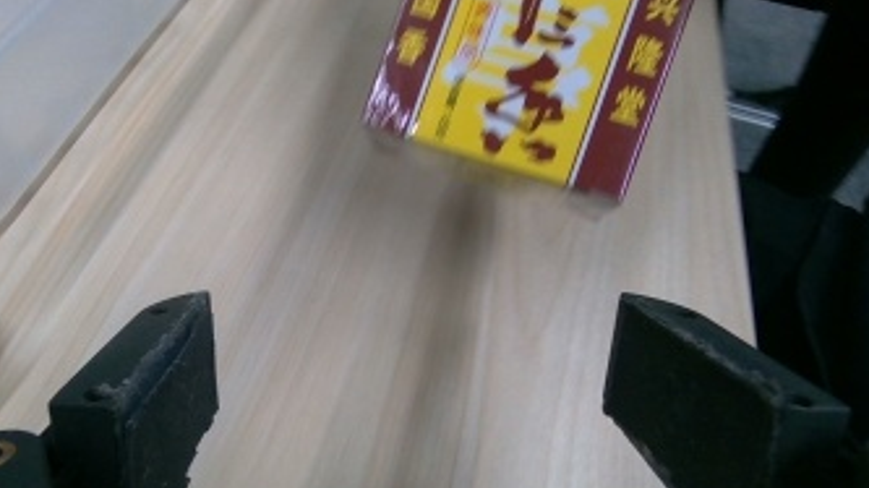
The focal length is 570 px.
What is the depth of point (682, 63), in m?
0.252
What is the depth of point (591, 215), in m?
0.198
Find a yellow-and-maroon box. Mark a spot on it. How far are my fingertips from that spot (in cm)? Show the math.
Where the fingertips would meet: at (411, 330), depth ≈ 11.4 cm
Yellow-and-maroon box: at (525, 63), depth ≈ 11.8 cm
Forward = object depth − fingertip depth = 11.8 − 11.4 = 0.4 cm
Right of the fingertips ≈ 2.5 cm
Down from the fingertips ≈ -5.5 cm
Distance = √(forward² + right² + down²) = √(0.4² + 2.5² + (-5.5)²) = 6.1 cm
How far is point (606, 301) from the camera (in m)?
0.178
